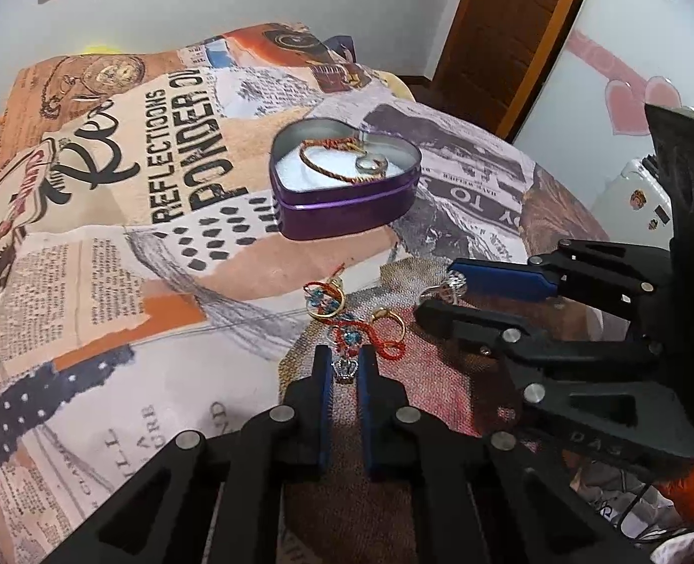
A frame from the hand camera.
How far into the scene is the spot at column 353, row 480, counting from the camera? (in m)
0.095 meters
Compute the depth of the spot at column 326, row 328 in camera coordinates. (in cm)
14.4 centimeters
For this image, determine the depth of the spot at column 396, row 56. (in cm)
161.0 centimeters
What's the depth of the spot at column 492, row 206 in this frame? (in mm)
209 millimeters
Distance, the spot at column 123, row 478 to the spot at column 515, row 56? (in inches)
82.1 inches
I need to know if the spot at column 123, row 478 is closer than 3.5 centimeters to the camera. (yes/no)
No
